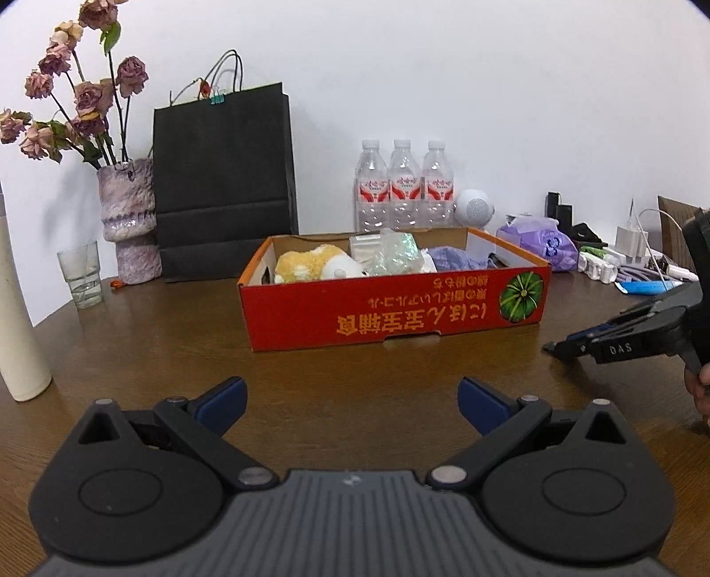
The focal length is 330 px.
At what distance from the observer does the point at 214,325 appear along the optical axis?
36.9 centimetres

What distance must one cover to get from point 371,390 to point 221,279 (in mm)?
389

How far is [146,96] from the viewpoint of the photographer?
0.499 meters

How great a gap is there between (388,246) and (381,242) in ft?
0.052

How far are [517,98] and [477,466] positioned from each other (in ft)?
2.491

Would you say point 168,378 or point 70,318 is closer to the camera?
point 168,378

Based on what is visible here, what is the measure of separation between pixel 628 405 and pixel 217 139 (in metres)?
0.631

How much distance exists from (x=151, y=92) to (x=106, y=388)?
0.608 metres

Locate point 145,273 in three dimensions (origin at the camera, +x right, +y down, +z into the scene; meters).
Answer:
(-0.397, -0.047, 0.539)

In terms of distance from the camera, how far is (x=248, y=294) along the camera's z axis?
28.1 cm

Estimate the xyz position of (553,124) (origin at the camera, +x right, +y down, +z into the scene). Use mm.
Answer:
(455, -399, 581)

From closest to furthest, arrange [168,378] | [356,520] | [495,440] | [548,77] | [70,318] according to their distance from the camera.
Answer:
[356,520] → [495,440] → [168,378] → [70,318] → [548,77]

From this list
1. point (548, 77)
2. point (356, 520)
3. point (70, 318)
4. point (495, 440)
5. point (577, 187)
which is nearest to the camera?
point (356, 520)

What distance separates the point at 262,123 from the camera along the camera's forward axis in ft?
1.506

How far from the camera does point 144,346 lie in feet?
1.051

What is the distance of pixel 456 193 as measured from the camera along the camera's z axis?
0.632 m

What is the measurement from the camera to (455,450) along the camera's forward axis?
0.615 ft

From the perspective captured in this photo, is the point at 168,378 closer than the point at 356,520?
No

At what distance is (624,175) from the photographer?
0.628 metres

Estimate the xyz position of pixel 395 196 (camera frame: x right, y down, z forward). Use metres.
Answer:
(0.075, -0.185, 0.579)

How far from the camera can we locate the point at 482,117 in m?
0.576

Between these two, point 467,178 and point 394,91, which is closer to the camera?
point 394,91

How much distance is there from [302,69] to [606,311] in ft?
2.159
